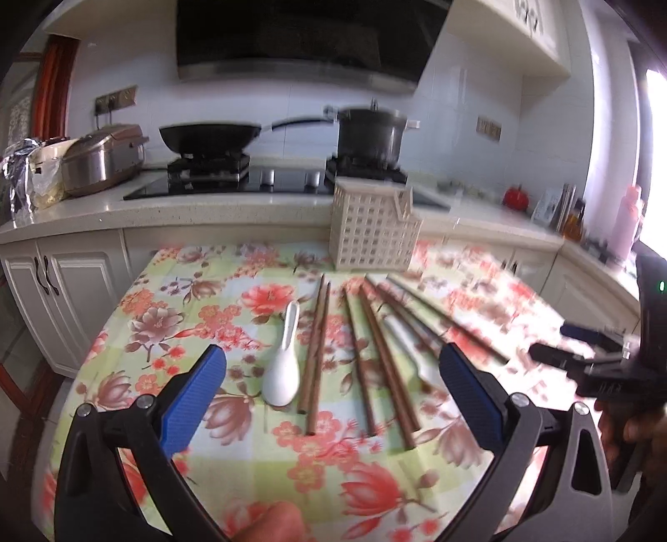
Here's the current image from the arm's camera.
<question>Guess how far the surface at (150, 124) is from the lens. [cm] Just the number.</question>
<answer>71.8</answer>
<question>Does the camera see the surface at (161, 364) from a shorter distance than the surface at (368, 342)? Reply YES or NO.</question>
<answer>YES</answer>
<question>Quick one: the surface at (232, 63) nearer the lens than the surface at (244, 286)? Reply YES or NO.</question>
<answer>NO</answer>
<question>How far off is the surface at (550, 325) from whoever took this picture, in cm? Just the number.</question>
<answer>35.6</answer>
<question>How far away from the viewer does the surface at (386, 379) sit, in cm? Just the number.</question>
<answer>25.1</answer>
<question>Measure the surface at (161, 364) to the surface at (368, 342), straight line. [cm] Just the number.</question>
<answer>24.3</answer>
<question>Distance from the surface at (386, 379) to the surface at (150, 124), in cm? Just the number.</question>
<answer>117.5</answer>
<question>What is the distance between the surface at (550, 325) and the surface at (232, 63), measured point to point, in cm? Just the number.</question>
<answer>115.2</answer>
